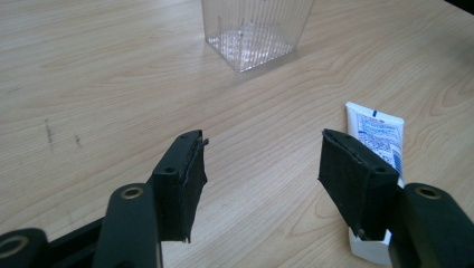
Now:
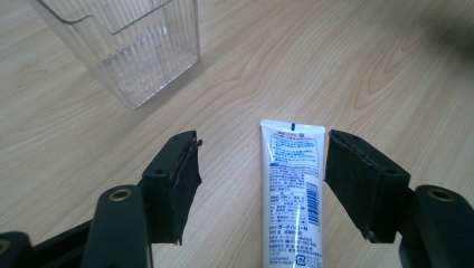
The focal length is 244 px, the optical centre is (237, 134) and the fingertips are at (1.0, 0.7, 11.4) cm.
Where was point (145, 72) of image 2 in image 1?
[250, 48]
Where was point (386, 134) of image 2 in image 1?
[459, 141]
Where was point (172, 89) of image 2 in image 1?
[272, 65]
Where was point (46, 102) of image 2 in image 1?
[169, 52]
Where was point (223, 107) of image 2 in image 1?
[313, 87]
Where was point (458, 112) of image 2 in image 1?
out of view
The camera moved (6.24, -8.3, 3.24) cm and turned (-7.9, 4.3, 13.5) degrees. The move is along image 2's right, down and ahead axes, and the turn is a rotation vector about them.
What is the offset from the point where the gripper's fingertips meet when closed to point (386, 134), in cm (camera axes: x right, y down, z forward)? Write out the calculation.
Match in image 1: (459, 141)
Lens distortion: small
Without the rotation = (459, 141) rotated by (7.9, -4.3, -13.5) degrees = (424, 60)
Disparity in y = 60 - 134 = -74 px
Pixels from centre = 60 - 134 = -74 px
Depth = (focal length × move down - pixels from centre × move ahead) / disparity = (244 × (-8.3) - (-74) × 3.24) / (-74) = (-2025.2 - (-239.76)) / (-74) = -1785.44 / (-74) = 24.1 cm
Right of the camera = (x - centre x) × depth / focal length = (386 - 237) × 24.1 / 244 = 14.7 cm
Down from the camera = (y - centre y) × depth / focal length = (134 - 134) × 24.1 / 244 = 0.0 cm
Offset = (right, down, depth) - fingertips = (14.7, 0.0, 24.1) - (1.0, 0.7, 11.4) = (13.7, -0.7, 12.7) cm
Between the fingers? no
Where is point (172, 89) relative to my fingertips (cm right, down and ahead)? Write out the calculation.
Match in image 1: (272, 65)
Lens distortion: small
Without the rotation = (272, 65) rotated by (7.9, -4.3, -13.5) degrees = (233, 23)
Disparity in y = 23 - 89 = -66 px
Pixels from centre = 23 - 134 = -111 px
Depth = (focal length × move down - pixels from centre × move ahead) / disparity = (244 × (-8.3) - (-111) × 3.24) / (-66) = (-2025.2 - (-359.64)) / (-66) = -1665.56 / (-66) = 25.2 cm
Right of the camera = (x - centre x) × depth / focal length = (172 - 237) × 25.2 / 244 = -6.7 cm
Down from the camera = (y - centre y) × depth / focal length = (89 - 134) × 25.2 / 244 = -4.6 cm
Offset = (right, down, depth) - fingertips = (-6.7, -4.6, 25.2) - (1.0, 0.7, 11.4) = (-7.7, -5.3, 13.8) cm
Between the fingers? no
